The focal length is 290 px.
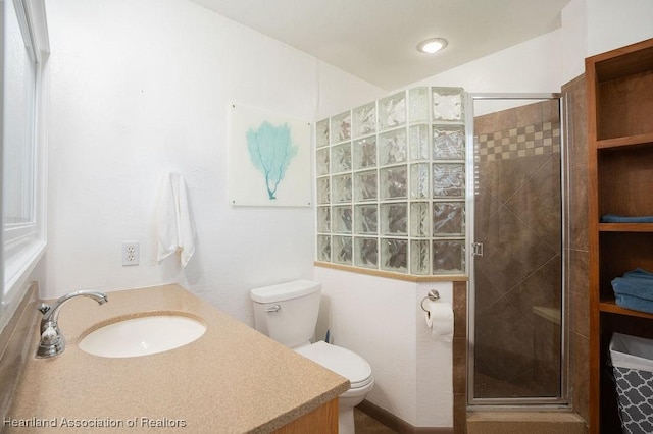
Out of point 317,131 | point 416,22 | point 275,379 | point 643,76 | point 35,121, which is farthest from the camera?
point 317,131

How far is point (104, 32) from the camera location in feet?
4.35

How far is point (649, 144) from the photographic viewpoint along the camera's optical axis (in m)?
1.25

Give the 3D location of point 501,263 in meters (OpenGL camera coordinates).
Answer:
(1.09, -0.29, -1.82)

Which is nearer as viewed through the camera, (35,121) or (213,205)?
(35,121)

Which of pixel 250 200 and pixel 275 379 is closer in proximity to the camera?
pixel 275 379

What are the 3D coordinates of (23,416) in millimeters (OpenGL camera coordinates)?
(-524, -345, -506)

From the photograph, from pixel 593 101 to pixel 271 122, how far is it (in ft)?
5.43

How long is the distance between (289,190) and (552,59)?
185cm

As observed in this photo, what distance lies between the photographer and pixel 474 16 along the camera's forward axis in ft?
5.58

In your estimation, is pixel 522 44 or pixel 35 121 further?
pixel 522 44

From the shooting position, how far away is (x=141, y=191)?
142 centimetres

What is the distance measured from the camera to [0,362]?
0.56 m

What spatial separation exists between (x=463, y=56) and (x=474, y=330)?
1905mm

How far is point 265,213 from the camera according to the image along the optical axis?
1.87 metres

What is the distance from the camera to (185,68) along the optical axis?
5.10 ft

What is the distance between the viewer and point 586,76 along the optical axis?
1342mm

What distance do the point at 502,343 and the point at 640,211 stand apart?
1001mm

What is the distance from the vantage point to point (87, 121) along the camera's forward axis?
129cm

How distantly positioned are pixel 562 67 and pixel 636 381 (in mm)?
1662

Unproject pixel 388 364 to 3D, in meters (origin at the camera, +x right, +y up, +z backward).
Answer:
(0.35, -0.84, -1.67)

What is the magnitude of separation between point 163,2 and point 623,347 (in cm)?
279

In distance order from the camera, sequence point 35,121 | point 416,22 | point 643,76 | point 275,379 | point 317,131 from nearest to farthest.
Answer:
point 275,379, point 35,121, point 643,76, point 416,22, point 317,131
